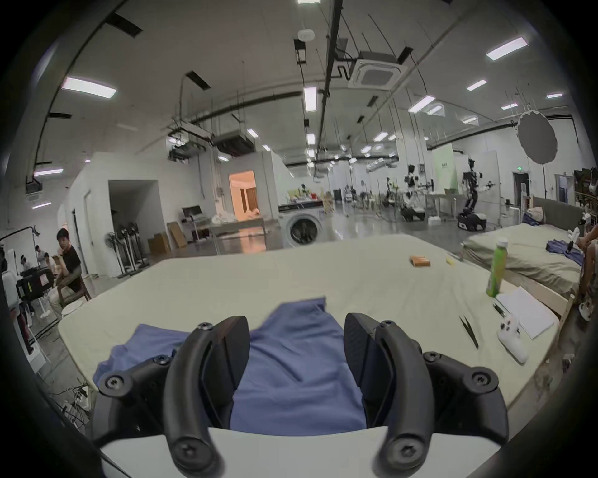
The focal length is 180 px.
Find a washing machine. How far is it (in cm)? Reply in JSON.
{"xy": [300, 218], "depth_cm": 224.5}
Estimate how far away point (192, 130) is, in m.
3.891
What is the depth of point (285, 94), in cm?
371.4
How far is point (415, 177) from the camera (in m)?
3.966
